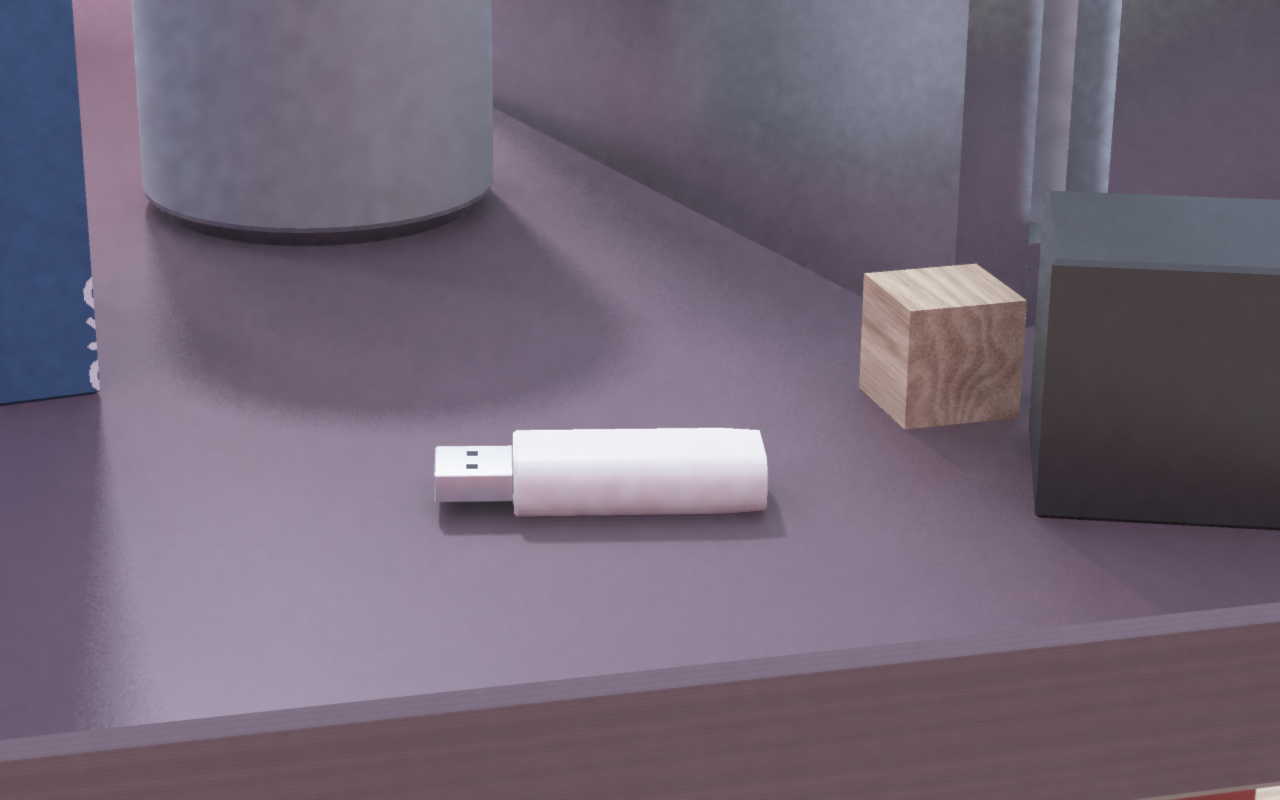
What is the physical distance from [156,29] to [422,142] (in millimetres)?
57

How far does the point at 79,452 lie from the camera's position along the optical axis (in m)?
0.412

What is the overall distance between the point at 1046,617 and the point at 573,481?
0.244 ft

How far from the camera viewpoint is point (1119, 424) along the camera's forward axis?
38.2 cm

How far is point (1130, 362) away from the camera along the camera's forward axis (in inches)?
14.91

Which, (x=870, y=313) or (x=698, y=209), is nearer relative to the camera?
(x=870, y=313)

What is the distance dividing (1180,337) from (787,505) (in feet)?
0.212

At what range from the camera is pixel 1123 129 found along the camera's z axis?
45.3 cm

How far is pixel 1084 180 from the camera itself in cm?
46.2

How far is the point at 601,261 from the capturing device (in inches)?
20.02

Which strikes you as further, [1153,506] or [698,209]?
[698,209]

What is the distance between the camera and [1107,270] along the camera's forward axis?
374 mm

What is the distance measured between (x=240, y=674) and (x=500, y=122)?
290mm

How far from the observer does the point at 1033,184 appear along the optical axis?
47.9cm

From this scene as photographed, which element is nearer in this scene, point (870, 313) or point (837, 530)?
point (837, 530)

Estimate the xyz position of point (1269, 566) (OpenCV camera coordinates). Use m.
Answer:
(0.092, 0.024, 0.374)

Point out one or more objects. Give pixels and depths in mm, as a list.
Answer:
- plug [611,472]: 384 mm

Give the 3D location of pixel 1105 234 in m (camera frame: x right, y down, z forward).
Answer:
(0.070, -0.025, 0.387)
